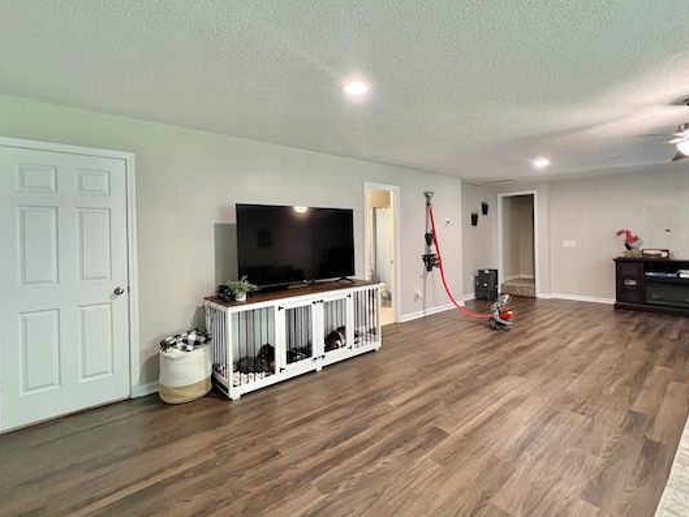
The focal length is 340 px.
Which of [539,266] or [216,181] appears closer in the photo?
[216,181]

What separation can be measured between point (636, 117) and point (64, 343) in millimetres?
5142

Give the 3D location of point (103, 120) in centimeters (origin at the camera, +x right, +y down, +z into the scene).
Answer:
(-197, -116, 290)

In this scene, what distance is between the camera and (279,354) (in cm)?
327

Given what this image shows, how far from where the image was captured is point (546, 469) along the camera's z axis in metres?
1.94

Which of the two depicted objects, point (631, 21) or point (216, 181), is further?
point (216, 181)

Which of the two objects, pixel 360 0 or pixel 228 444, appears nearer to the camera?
pixel 360 0

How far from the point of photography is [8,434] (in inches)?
106

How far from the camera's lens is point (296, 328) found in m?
3.78

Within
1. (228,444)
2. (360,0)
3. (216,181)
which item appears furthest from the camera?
(216,181)

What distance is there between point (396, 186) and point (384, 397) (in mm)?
3185

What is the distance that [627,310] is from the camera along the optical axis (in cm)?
537

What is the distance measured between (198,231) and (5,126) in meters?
1.47

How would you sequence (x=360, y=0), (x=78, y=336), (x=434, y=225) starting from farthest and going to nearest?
(x=434, y=225) > (x=78, y=336) > (x=360, y=0)

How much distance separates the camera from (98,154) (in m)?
2.88

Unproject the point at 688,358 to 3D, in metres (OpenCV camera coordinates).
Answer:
(3.66, 1.06, 3.32)

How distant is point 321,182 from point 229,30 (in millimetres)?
2606

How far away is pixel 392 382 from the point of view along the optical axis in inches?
126

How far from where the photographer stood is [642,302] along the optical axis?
5.25 metres

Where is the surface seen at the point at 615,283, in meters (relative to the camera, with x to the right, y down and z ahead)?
(4.92, 0.43, 5.69)

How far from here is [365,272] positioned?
4746 millimetres

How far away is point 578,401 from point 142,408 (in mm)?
3548

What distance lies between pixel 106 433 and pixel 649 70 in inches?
173
